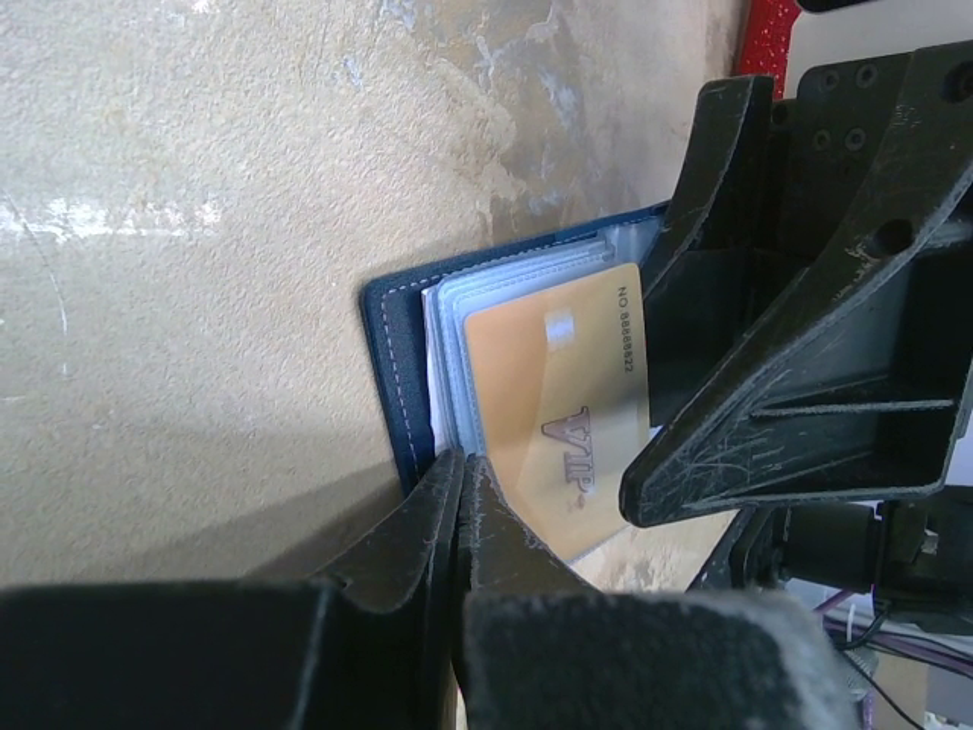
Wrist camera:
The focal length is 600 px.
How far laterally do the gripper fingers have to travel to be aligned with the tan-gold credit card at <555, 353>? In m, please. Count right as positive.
0.024

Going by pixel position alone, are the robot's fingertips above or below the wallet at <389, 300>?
Below

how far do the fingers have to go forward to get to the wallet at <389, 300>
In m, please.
0.017

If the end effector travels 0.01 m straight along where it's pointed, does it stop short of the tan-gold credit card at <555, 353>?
Yes

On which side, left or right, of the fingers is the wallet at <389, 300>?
left

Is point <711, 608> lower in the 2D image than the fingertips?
Yes

